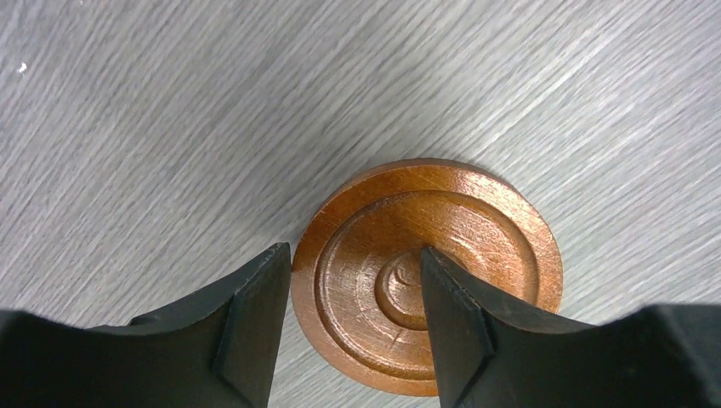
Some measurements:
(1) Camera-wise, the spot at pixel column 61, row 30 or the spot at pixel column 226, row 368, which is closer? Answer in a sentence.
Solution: In this photo, of the spot at pixel column 61, row 30 and the spot at pixel column 226, row 368, the one closer to the camera is the spot at pixel column 226, row 368.
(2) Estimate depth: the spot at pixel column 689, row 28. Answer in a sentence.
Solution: From the lens, the spot at pixel column 689, row 28 is about 12.0 cm away.
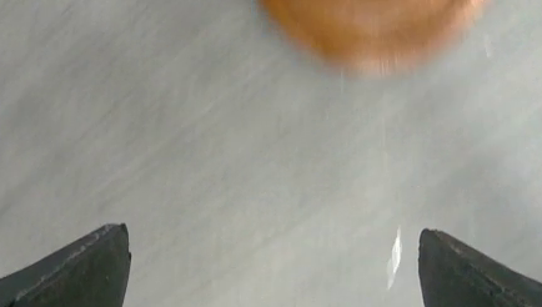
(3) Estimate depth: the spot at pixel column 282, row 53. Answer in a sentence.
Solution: From the lens, the spot at pixel column 282, row 53 is about 25.2 cm away.
